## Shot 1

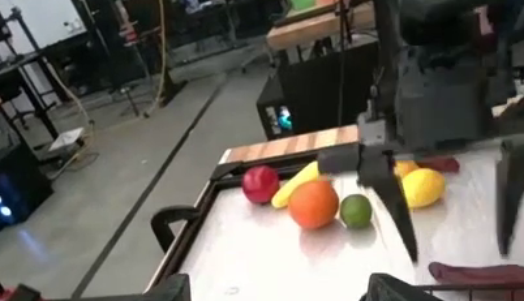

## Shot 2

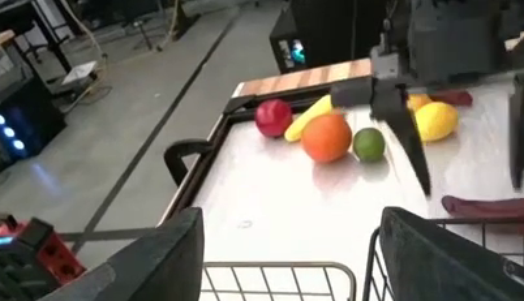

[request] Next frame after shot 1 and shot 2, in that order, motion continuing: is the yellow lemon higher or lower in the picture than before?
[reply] Higher.
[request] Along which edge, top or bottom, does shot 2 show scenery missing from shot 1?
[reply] Bottom.
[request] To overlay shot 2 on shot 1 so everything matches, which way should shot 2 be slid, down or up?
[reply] Down.
